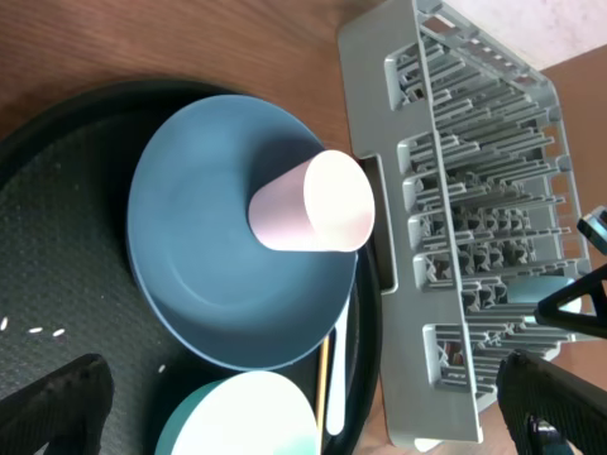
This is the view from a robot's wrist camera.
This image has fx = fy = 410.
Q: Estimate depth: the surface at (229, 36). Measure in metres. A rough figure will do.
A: 0.38
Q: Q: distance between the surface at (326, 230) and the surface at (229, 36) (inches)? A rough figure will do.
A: 8
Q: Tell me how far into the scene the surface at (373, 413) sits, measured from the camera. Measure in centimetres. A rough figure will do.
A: 43
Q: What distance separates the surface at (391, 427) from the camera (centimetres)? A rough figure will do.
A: 43
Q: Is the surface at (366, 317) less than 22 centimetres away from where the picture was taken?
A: no
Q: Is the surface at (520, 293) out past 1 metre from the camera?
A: no
